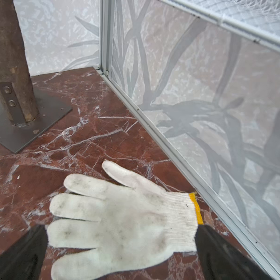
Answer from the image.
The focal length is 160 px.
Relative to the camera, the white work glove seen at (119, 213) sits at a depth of 0.222 meters.
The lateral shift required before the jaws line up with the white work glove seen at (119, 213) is 0.002 meters to the left.
